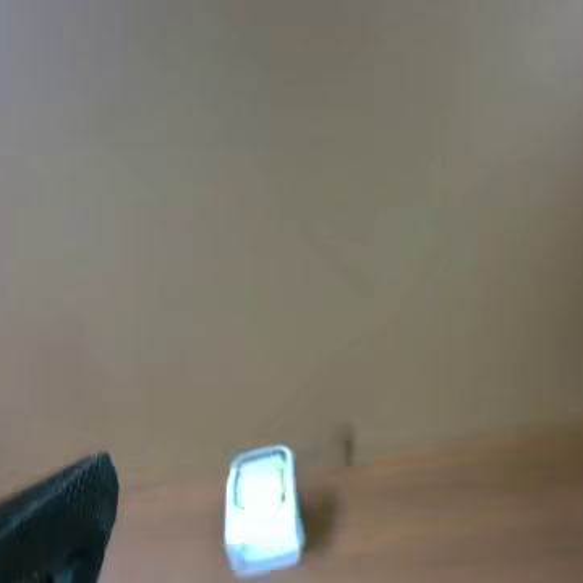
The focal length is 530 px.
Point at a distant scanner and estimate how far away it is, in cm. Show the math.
Location: (261, 510)
Endpoints: (223, 515), (301, 506)
Size in the image = √((301 - 223)² + (515 - 506)²) = 79 px
Actual size ≈ 10.2 cm
Depth = focal length × actual size / size in the image = 530 × 10.2 / 79 = 68.4 cm
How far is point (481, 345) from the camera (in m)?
0.757
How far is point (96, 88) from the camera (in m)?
0.643
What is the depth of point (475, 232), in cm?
70.1
